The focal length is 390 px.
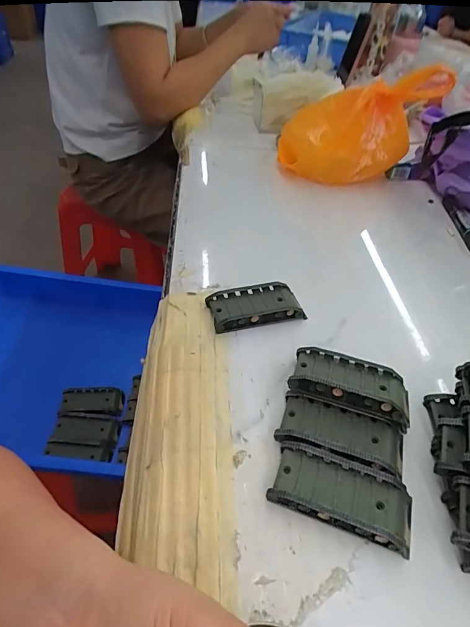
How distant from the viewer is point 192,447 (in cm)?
28.5

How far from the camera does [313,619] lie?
0.741 ft

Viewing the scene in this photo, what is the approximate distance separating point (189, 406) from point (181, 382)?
26 mm

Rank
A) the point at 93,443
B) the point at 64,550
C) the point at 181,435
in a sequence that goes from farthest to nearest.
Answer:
the point at 93,443 > the point at 181,435 > the point at 64,550

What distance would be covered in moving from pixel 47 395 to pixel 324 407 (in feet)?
2.244

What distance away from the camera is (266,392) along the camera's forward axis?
33.7cm

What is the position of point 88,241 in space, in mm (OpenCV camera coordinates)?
(-448, -219, 1186)

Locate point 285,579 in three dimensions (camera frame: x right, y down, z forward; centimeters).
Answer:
(3.1, 16.5, 23.9)

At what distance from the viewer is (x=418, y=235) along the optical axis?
55.7 centimetres

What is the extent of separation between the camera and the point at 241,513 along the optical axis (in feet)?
0.869

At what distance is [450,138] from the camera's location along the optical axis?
567 mm

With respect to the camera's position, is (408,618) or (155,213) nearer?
(408,618)

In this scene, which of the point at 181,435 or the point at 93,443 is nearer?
the point at 181,435

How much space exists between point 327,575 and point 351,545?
0.084 feet

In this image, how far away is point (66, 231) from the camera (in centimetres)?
117.0

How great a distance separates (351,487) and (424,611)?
7.7 centimetres

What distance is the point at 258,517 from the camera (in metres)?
0.265

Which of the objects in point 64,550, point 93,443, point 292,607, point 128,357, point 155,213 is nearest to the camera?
point 64,550

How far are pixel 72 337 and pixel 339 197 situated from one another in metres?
0.581

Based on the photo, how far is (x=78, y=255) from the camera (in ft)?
4.200

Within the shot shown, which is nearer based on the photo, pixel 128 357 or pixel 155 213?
pixel 128 357

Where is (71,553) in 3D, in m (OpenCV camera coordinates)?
(-0.084, 0.124, 0.198)

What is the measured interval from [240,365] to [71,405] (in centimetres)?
39.0
